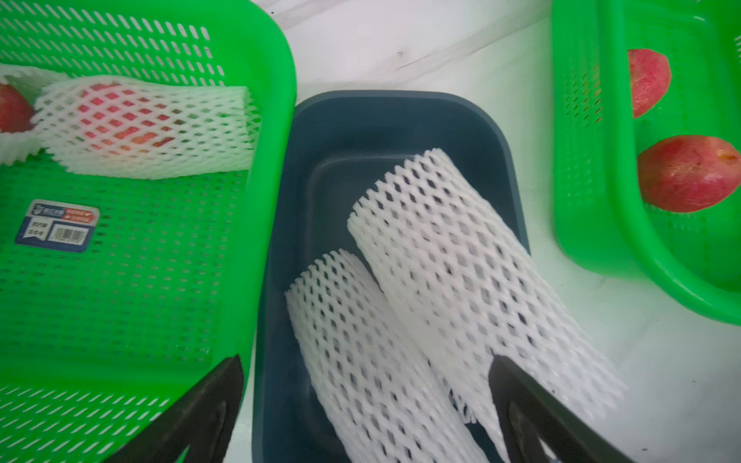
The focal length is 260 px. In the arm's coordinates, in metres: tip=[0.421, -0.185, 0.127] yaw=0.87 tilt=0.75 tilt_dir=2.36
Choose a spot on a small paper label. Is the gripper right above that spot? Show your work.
Small paper label: pixel (68, 228)
Going straight down, the gripper lands at: (361, 350)
Error right in the picture ≈ -0.227 m
Error up in the picture ≈ 0.074 m
Picture right, in the arm's axes = (cos(yaw), sin(yaw)) = (cos(0.87), sin(0.87)) = (0.645, 0.764)
Picture up, in the arm's axes = (-sin(yaw), cos(yaw)) = (-0.764, 0.645)
Move = error right * picture right + error up * picture up = -0.227 * (0.645, 0.764) + 0.074 * (-0.764, 0.645) = (-0.203, -0.126) m
New position = tip + move = (0.421, -0.185) + (-0.203, -0.126) = (0.218, -0.311) m
Length of the move = sqrt((-0.203)^2 + (-0.126)^2) = 0.239 m
Lined up (within 0.02 m)? 0.239 >= 0.02, so no
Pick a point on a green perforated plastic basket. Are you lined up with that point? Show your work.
Green perforated plastic basket: pixel (122, 319)
Going straight down, the gripper lands at: (361, 350)
Error right in the picture ≈ -0.174 m
Error up in the picture ≈ 0.011 m
Picture right, in the arm's axes = (cos(yaw), sin(yaw)) = (cos(0.87), sin(0.87)) = (0.645, 0.764)
Picture up, in the arm's axes = (-sin(yaw), cos(yaw)) = (-0.764, 0.645)
Move = error right * picture right + error up * picture up = -0.174 * (0.645, 0.764) + 0.011 * (-0.764, 0.645) = (-0.121, -0.126) m
New position = tip + move = (0.421, -0.185) + (-0.121, -0.126) = (0.300, -0.311) m
Length of the move = sqrt((-0.121)^2 + (-0.126)^2) = 0.175 m
Lined up (within 0.02 m)? 0.175 >= 0.02, so no
